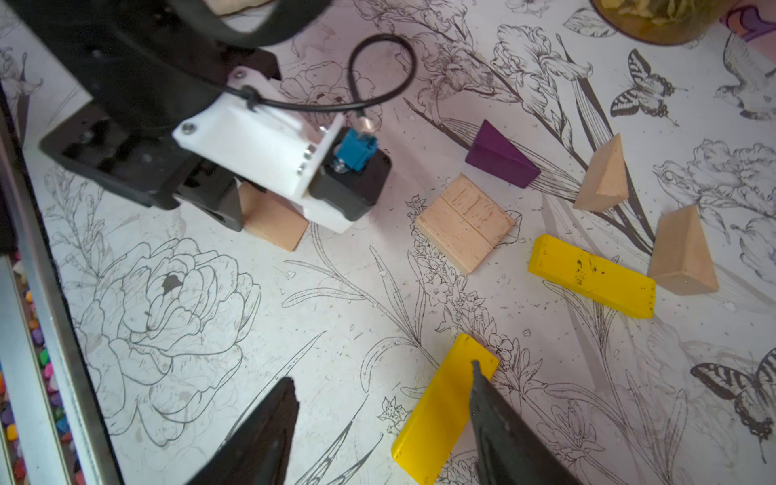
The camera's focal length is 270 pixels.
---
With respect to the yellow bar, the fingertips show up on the left side of the frame.
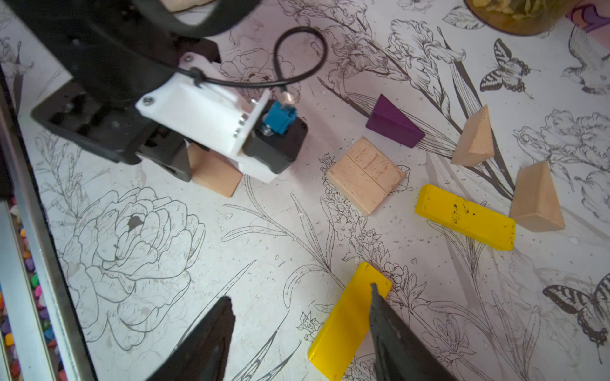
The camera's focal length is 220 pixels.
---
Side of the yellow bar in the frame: right.
